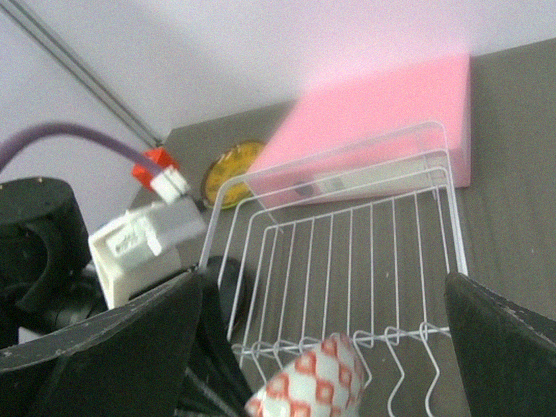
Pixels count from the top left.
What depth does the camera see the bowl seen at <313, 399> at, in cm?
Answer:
The camera is 26.5 cm from the bowl seen at <313, 399>.
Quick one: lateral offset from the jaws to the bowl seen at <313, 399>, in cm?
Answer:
Best guess: 0.9 cm to the left.
